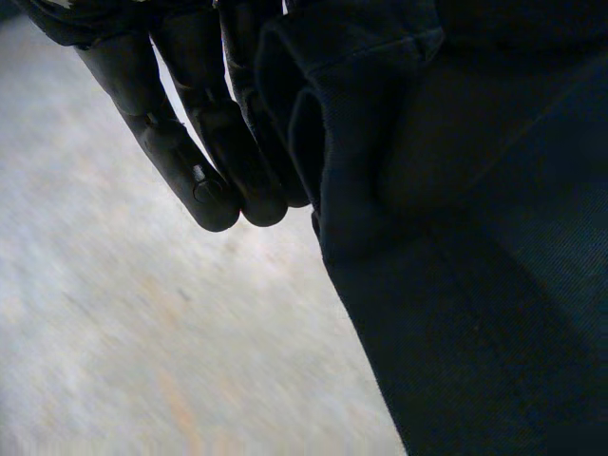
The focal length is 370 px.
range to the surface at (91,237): 642 millimetres
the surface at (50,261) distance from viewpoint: 624 millimetres
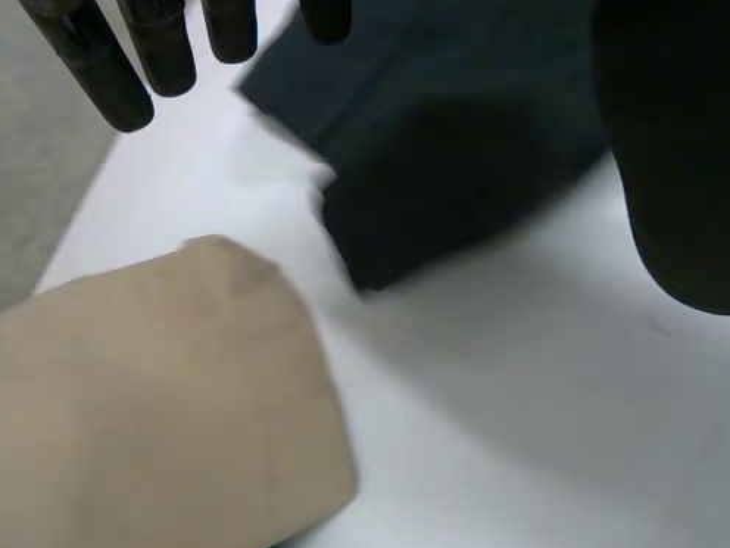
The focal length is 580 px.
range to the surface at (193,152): 422 millimetres
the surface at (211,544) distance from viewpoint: 205 millimetres
